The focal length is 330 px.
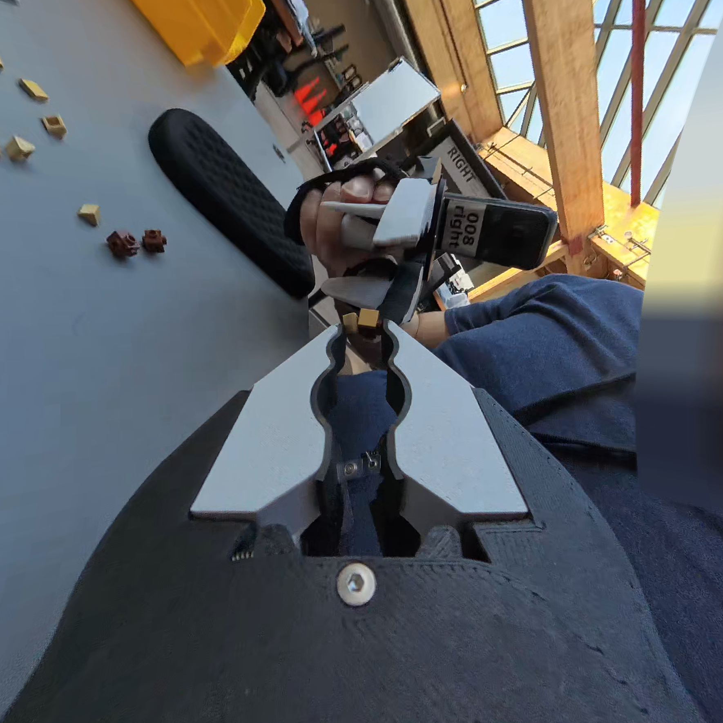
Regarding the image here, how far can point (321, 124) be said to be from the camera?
3.187 metres

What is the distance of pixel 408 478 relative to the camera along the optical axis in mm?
70

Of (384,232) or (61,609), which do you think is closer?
(61,609)

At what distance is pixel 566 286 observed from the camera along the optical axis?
35.3 cm

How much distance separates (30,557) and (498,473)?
0.421 ft

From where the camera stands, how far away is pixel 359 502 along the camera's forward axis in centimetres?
20.8

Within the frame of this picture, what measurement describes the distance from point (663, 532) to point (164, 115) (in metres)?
0.435

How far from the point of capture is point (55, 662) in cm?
4.7

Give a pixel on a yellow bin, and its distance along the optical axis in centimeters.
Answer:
(186,6), 33.6 centimeters

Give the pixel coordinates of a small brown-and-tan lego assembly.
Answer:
(366, 319)

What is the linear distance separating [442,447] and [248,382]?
0.533 ft

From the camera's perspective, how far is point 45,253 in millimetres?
137

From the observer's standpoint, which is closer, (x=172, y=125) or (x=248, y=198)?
(x=172, y=125)

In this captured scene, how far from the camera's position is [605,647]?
0.153 feet

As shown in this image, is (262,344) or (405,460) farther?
(262,344)

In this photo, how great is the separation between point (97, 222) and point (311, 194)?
0.135m

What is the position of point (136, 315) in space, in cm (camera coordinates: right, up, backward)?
(-11.0, 2.3, -16.2)

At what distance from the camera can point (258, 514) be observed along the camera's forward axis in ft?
0.212

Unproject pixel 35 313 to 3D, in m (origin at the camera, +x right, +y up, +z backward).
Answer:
(-0.121, 0.018, -0.124)
